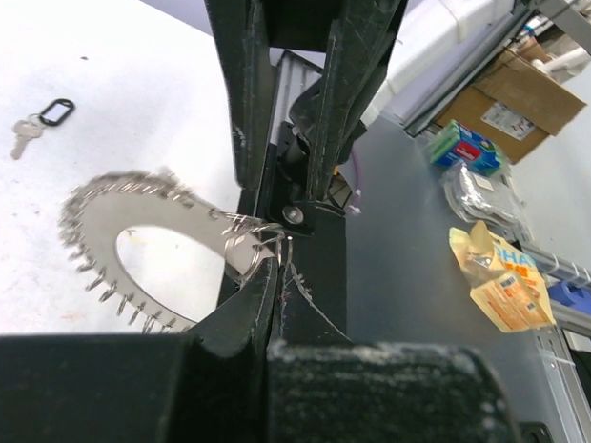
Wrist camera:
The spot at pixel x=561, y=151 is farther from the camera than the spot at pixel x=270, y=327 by 83.0 inches.
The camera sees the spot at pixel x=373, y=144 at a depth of 27.5 inches.
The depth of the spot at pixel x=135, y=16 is 22.8 inches.
